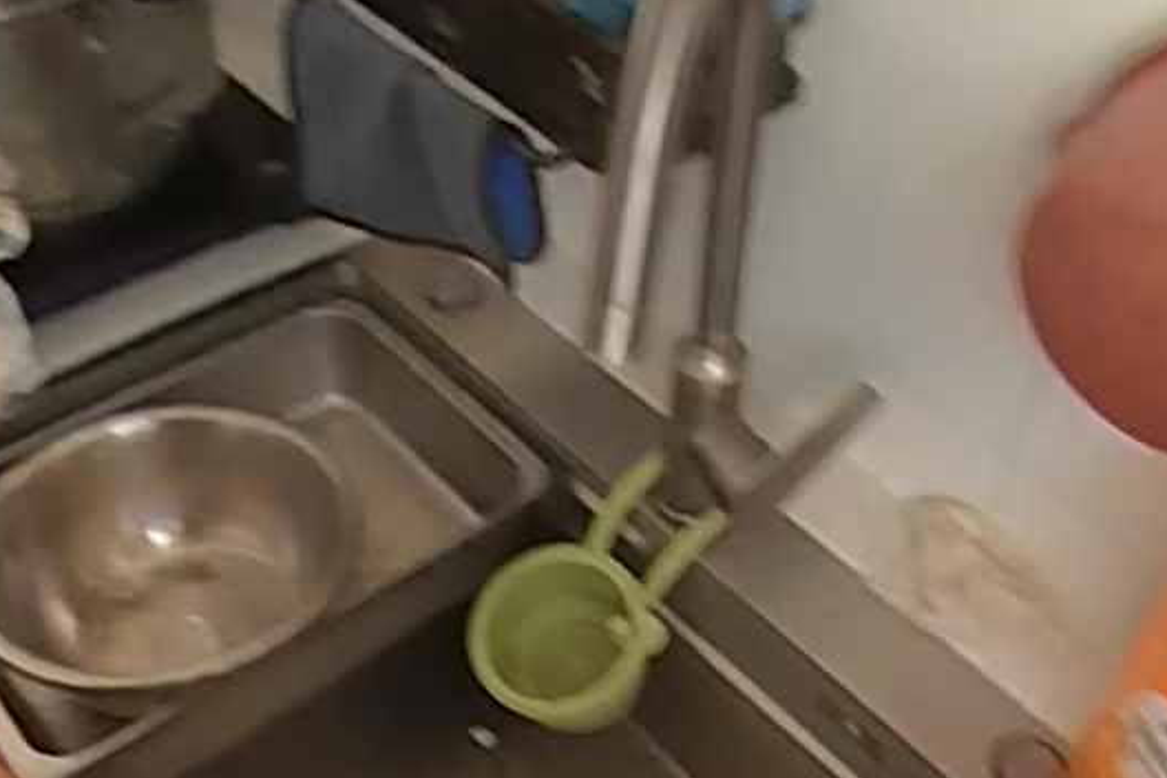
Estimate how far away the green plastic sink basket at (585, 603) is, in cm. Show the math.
Opposite edges: (715, 508), (519, 716)
Actual size ~ 17.2 cm
Size in the image = sqrt((715 - 519)**2 + (716 - 508)**2) = 286 px
Focal length ~ 1280 px
Distance = focal length * actual size / size in the image = 1280 * 17.2 / 286 = 77.0 cm
